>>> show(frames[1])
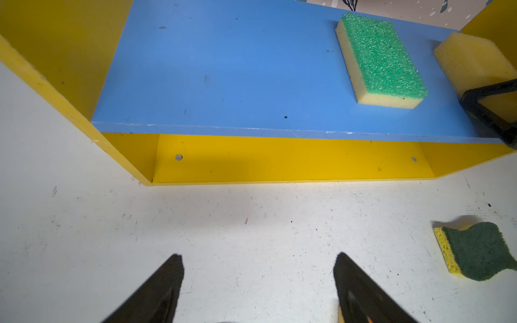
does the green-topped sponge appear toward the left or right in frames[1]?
Right
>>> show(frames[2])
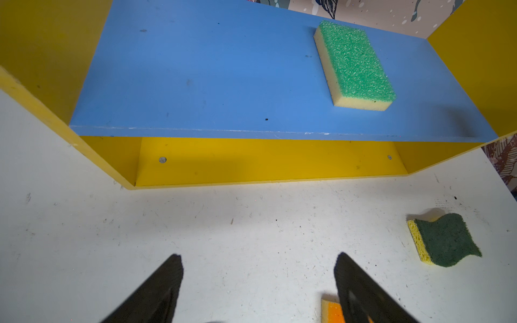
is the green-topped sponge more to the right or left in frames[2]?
Right
